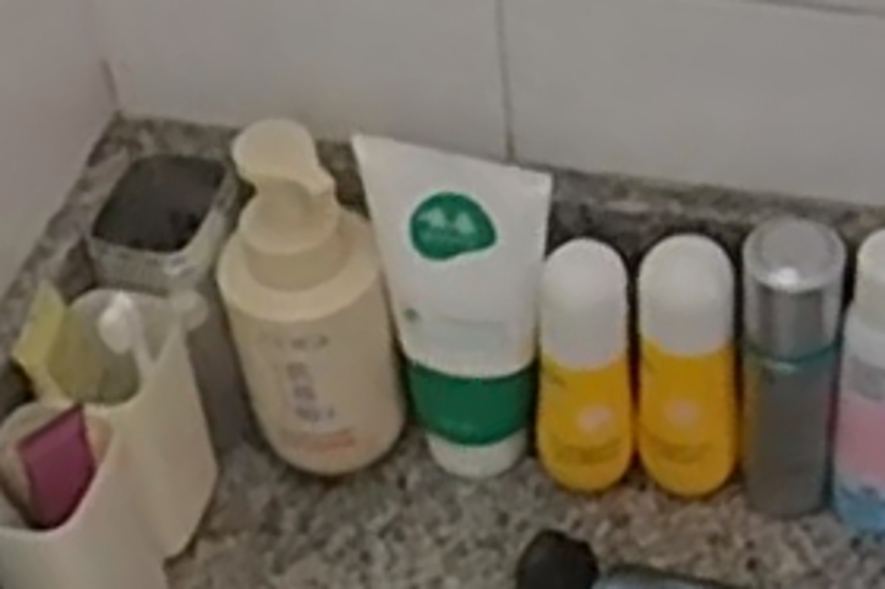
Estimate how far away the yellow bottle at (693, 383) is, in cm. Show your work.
Edge pixels: (687, 233), (687, 499)
True size: about 12.3 cm
Size in the image = 499 - 233 = 266 px
Focal length: about 1830 px
Depth = focal length * true size / size in the image = 1830 * 12.3 / 266 = 84.6 cm
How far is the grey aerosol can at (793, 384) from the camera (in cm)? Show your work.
Edge pixels: (793, 213), (793, 518)
True size: about 13.9 cm
Size in the image = 518 - 213 = 305 px
Depth = focal length * true size / size in the image = 1830 * 13.9 / 305 = 83.4 cm
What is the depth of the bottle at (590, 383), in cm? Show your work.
Edge pixels: (587, 236), (587, 495)
True size: about 12.0 cm
Size in the image = 495 - 236 = 259 px
Depth = focal length * true size / size in the image = 1830 * 12.0 / 259 = 84.8 cm
